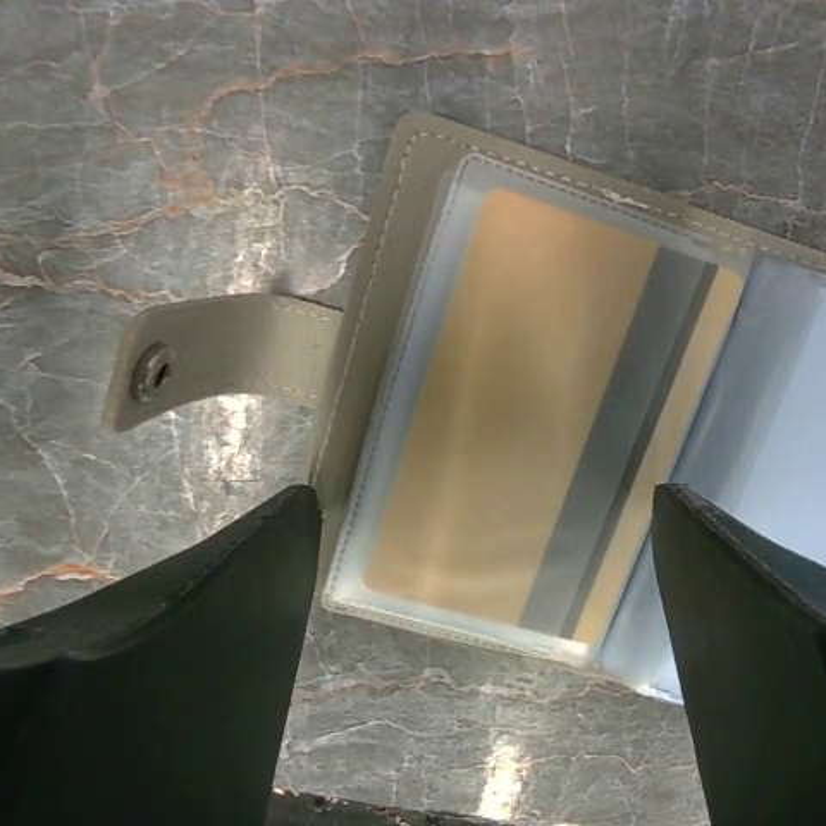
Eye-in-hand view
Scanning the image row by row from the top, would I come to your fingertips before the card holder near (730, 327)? No.
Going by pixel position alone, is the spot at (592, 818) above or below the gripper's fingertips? Below.
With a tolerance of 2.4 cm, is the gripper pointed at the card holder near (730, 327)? no
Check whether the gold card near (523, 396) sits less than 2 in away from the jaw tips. yes
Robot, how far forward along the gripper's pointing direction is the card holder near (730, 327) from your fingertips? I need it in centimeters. Approx. 2.5 cm.
